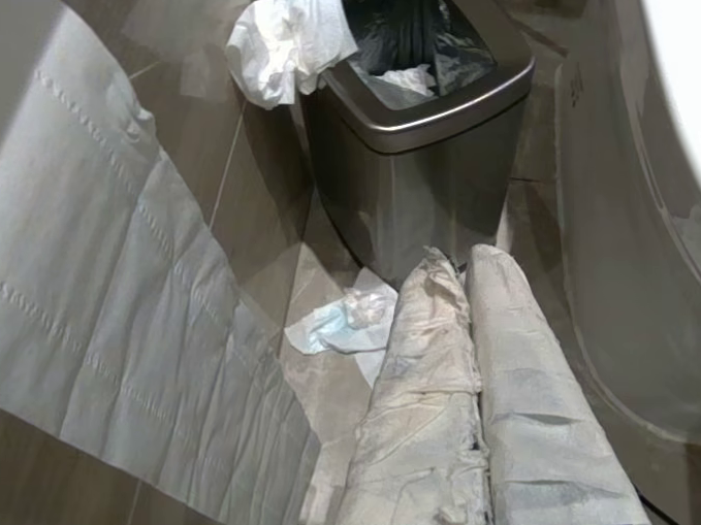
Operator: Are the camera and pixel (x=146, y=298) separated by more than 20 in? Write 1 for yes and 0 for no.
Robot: 0
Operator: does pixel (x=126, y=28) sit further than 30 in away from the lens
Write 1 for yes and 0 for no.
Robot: 0
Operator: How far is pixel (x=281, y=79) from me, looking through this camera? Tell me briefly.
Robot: 23.6 in, roughly.
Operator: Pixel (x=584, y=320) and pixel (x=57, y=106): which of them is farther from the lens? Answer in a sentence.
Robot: That would be pixel (x=584, y=320).
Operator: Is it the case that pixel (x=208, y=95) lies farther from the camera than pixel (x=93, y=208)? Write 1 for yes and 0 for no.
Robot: 1
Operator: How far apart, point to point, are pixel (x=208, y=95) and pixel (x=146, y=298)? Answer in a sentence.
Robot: It's about 13.2 in.
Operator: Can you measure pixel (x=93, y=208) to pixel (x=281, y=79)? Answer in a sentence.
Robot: That's roughly 16.7 in.
